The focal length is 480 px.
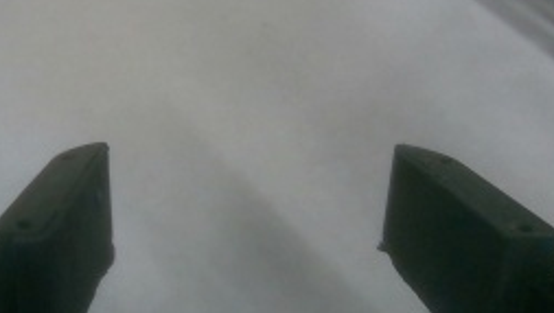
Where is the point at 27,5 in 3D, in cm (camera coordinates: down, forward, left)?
(-5.4, 15.6, 8.8)

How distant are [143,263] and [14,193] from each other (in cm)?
4.6

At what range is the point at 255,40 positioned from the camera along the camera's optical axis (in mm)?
166

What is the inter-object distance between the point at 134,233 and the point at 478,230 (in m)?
0.098

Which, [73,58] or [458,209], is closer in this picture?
[458,209]

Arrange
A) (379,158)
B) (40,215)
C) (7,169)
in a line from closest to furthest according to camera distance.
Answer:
(40,215), (7,169), (379,158)

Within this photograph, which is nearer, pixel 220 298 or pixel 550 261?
pixel 550 261

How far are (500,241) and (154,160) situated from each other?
10.4 centimetres

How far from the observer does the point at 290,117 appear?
16.0cm

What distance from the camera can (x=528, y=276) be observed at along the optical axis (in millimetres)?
73

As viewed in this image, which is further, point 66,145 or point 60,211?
point 66,145

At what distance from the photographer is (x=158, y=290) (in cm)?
13.8

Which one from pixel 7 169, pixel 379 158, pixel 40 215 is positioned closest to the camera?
pixel 40 215

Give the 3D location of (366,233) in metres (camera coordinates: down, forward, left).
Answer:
(0.024, 0.154, -0.027)

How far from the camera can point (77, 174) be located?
8.2 centimetres

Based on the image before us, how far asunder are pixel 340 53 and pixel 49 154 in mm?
104

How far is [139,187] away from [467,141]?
4.28 inches

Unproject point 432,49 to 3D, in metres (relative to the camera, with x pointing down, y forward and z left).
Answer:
(-0.038, 0.176, -0.054)

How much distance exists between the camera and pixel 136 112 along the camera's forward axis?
15.2cm

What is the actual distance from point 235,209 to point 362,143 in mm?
47

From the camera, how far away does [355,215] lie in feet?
0.507

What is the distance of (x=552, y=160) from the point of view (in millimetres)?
171

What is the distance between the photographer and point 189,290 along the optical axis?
14.0 centimetres
